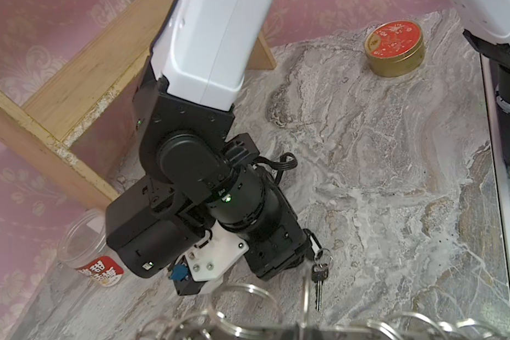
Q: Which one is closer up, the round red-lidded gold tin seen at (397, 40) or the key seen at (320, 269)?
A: key
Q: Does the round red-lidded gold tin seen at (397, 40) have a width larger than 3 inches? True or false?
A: True
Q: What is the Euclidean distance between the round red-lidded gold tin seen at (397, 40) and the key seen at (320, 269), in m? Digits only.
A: 0.383
